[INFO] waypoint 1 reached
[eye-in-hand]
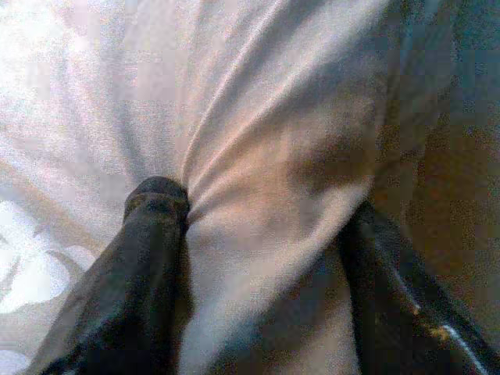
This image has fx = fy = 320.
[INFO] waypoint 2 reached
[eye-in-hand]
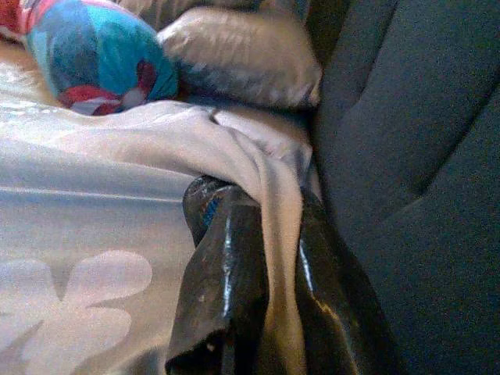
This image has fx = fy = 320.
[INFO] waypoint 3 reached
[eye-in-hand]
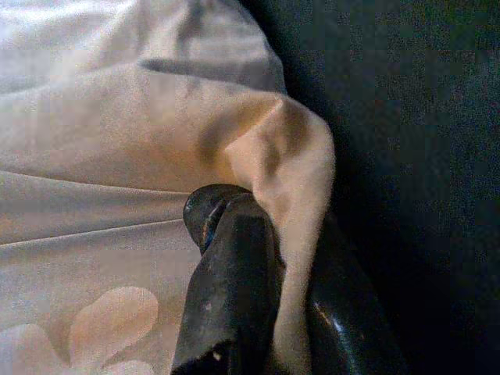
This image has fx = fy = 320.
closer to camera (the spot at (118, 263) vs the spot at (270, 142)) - the spot at (270, 142)
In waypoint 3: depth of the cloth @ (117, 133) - 10 cm
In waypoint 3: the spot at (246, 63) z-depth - 14 cm
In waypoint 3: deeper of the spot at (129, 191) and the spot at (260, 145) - the spot at (129, 191)
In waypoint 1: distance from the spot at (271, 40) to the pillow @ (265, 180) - 3 cm
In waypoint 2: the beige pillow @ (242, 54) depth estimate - 64 cm
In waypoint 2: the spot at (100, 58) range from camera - 48 cm
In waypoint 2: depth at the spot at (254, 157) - 9 cm
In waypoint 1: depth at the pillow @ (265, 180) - 8 cm
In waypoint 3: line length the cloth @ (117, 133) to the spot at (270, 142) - 5 cm
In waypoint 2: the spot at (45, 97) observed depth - 55 cm
